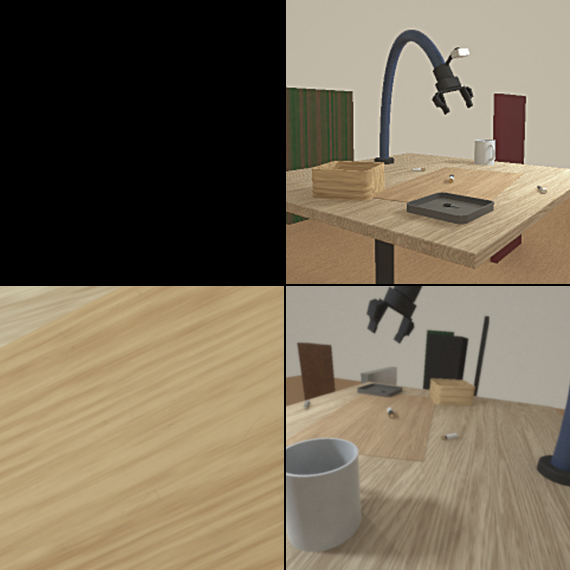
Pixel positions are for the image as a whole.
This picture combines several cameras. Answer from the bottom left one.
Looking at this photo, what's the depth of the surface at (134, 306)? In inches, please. around 17.0 inches
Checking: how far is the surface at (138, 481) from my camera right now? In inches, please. around 16.5 inches
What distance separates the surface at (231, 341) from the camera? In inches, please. around 16.5 inches
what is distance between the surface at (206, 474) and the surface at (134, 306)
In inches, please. around 3.4 inches
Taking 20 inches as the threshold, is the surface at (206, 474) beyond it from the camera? nope
